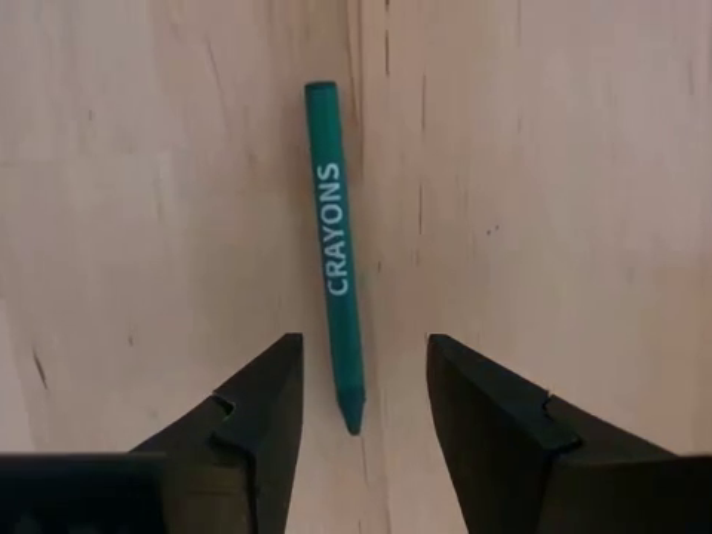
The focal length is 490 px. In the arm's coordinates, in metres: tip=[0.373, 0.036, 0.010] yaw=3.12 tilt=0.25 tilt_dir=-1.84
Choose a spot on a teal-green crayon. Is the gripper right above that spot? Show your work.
Teal-green crayon: at (335, 282)
Where the gripper would land: (367, 338)
Error right in the picture ≈ -0.007 m
Error up in the picture ≈ 0.015 m
Picture right, in the arm's axes = (cos(yaw), sin(yaw)) = (cos(3.12), sin(3.12)) = (-1.000, 0.022)
Picture up, in the arm's axes = (-sin(yaw), cos(yaw)) = (-0.022, -1.000)
Move = error right · picture right + error up · picture up = -0.007 · (-1.000, 0.022) + 0.015 · (-0.022, -1.000) = (0.007, -0.015) m
Goal = tip + move = (0.373, 0.036) + (0.007, -0.015) = (0.380, 0.021) m
Distance to move = √(0.007² + (-0.015)²) = 0.017 m
Lined up (within 0.02 m)? 0.017 < 0.02, so yes
